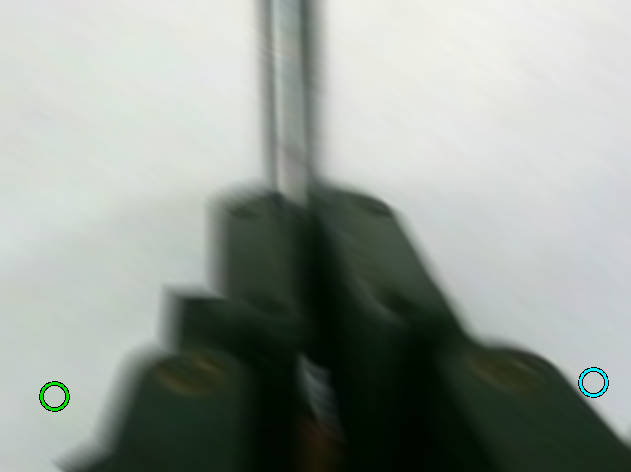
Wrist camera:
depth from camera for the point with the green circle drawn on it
4.3 inches.
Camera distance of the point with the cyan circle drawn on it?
4.7 inches.
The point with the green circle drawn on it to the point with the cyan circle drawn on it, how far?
3.1 inches.
